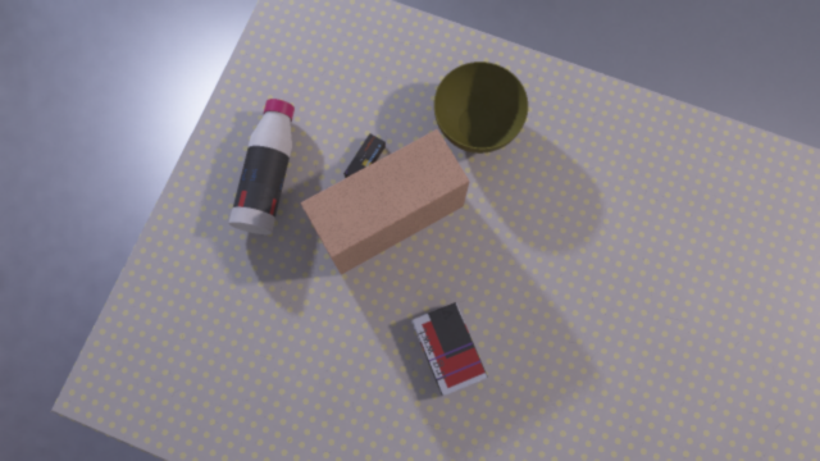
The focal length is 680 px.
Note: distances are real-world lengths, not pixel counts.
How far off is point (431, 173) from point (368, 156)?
10 cm

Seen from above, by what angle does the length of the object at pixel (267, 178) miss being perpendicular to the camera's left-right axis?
12°

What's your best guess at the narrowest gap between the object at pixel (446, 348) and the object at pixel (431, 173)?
8 cm

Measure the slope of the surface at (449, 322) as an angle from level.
0°

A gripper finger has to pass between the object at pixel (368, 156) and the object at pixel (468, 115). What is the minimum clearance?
6 cm

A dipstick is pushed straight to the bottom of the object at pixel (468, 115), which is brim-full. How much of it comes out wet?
5 cm

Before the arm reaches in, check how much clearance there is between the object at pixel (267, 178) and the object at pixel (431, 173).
4 cm

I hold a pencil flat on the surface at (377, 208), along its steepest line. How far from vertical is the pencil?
90°

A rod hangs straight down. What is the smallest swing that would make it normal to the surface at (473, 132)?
2°

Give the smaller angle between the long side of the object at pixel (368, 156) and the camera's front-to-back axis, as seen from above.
32°

